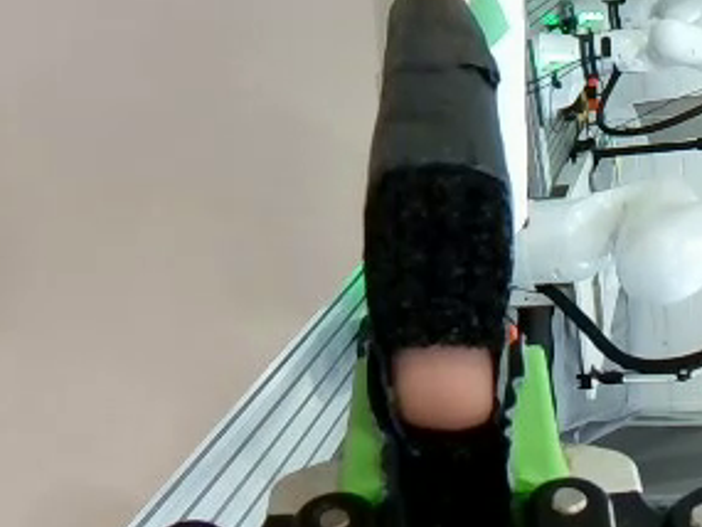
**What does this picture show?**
A gripper with bright green parts holds a long dark object with a fuzzy black section and a pinkish patch, with a plain beige surface on the left and white robot arms and black cables on the right.

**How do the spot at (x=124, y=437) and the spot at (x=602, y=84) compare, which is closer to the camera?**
spot at (x=124, y=437)

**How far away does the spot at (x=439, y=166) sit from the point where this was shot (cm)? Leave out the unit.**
9.5

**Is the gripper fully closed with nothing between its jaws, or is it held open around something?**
Held open around something

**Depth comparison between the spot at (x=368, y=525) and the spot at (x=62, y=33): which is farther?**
spot at (x=62, y=33)

